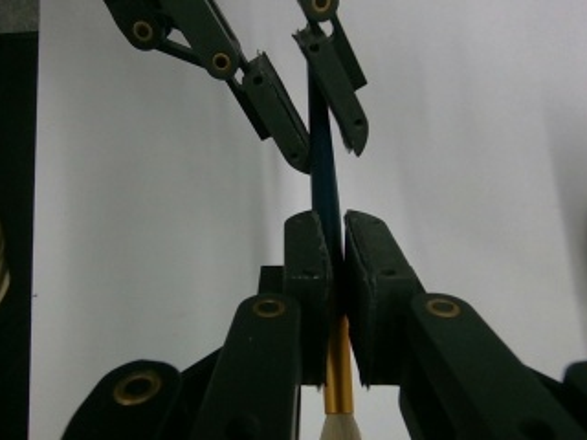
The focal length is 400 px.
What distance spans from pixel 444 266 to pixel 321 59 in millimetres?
140

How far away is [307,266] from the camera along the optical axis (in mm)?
77

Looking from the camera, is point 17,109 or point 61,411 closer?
point 61,411

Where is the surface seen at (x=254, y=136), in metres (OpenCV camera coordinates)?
(-0.022, -0.046, 0.219)

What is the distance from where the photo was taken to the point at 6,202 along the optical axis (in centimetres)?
29.9

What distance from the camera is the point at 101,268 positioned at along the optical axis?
201 mm

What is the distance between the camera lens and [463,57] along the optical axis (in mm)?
235

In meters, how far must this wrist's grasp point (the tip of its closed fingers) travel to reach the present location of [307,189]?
0.106

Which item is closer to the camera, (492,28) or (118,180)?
(118,180)

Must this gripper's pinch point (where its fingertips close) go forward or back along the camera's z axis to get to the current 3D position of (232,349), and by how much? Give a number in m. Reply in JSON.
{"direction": "back", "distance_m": 0.052}

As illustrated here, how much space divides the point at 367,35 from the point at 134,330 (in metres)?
0.207

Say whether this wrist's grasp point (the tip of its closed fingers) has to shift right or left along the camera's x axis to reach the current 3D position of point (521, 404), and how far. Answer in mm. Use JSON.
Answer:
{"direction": "right", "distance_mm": 18}

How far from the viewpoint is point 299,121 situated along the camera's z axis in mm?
130

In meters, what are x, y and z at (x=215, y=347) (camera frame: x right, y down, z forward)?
(-0.039, 0.064, 0.199)

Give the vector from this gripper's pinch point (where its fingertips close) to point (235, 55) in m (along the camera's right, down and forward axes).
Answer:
(-0.026, -0.053, 0.001)

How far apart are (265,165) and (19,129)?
8.68 inches

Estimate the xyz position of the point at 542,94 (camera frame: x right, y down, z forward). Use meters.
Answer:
(0.148, -0.075, 0.234)

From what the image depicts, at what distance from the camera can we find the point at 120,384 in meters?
0.055

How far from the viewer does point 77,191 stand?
20.6 cm

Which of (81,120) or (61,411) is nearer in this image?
(61,411)

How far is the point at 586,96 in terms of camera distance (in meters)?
0.236

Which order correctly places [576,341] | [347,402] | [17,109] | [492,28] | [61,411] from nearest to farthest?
[347,402]
[61,411]
[576,341]
[492,28]
[17,109]

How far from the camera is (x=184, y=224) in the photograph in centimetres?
20.8

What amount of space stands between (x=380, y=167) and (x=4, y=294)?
0.932ft

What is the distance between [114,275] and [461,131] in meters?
0.204

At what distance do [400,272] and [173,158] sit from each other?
0.167m

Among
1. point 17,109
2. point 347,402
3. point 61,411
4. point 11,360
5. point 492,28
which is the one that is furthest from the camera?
point 17,109
